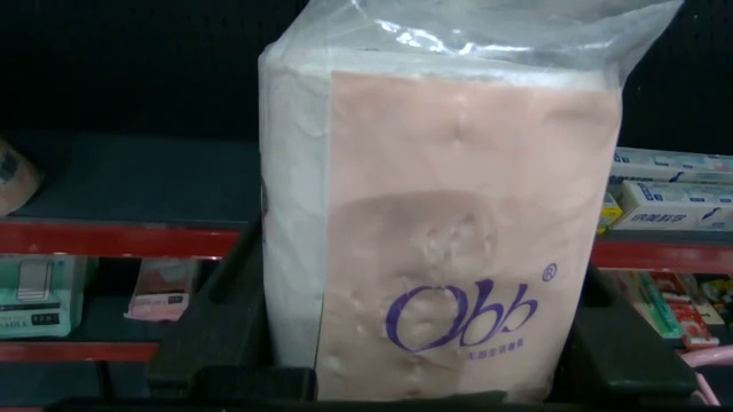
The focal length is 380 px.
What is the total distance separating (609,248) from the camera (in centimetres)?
43.9

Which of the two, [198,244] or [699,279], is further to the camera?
[699,279]

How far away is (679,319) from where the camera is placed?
32.59 inches

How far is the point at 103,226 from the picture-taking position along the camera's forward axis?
408 millimetres

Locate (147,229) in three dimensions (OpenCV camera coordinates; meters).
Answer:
(-0.238, 0.024, 0.411)

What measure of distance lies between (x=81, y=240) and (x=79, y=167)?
0.11 m

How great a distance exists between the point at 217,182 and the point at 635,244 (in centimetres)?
50.6

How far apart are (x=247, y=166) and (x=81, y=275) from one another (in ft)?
1.79

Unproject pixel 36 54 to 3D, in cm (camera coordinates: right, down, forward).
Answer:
(-39.0, -18.3, 44.5)

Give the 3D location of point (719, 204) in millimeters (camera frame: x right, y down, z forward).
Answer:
(402, -4, 420)

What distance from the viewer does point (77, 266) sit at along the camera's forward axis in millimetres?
750

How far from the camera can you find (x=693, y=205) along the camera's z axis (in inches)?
16.29

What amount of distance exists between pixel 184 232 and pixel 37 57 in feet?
0.94

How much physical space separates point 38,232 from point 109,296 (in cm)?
45.5

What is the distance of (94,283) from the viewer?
0.80m

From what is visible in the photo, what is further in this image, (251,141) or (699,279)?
(699,279)

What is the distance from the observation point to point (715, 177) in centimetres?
46.4

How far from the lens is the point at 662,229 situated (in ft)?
1.46

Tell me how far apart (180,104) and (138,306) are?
48.7 centimetres

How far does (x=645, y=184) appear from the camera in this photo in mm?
437

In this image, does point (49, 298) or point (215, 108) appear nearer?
point (215, 108)
